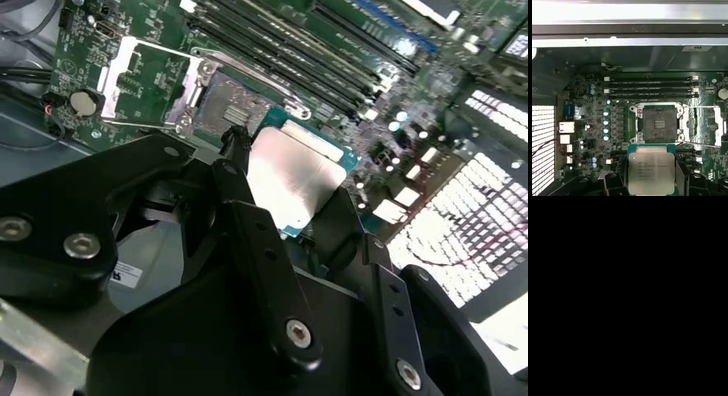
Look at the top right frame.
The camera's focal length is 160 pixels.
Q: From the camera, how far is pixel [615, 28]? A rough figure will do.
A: Around 136 millimeters.
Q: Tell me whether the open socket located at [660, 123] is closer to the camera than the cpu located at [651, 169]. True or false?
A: False.
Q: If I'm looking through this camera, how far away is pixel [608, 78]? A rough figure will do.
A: Around 271 millimeters.
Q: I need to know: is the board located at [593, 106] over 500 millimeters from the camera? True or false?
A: False.
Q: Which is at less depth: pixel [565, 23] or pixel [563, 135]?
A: Pixel [565, 23].
